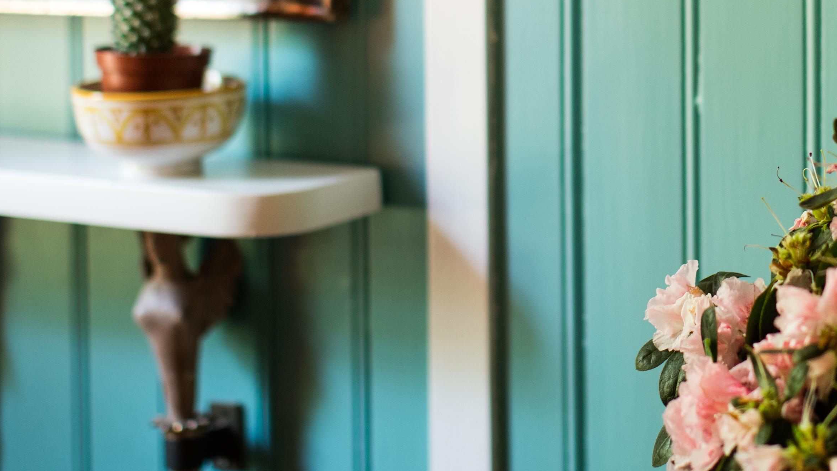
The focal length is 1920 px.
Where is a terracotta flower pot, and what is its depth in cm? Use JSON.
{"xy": [151, 69], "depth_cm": 131.8}
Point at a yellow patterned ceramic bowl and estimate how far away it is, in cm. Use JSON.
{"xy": [158, 125], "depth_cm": 131.6}
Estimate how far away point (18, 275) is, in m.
1.50
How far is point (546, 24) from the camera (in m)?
1.31
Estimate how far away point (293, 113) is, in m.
1.40
